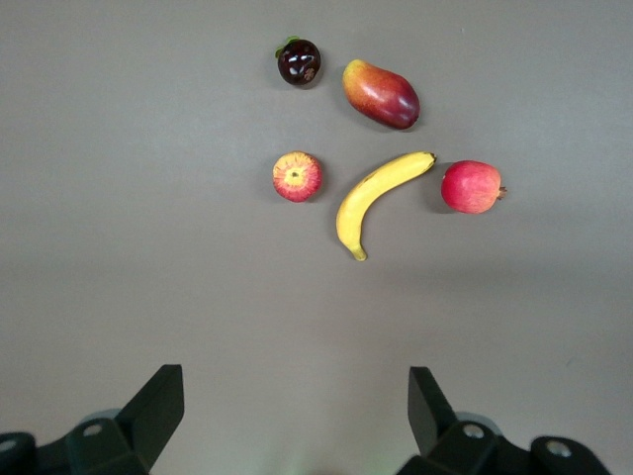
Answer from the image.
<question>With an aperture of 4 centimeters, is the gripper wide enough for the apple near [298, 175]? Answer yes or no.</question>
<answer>No</answer>
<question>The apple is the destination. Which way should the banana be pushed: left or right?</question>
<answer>Left</answer>
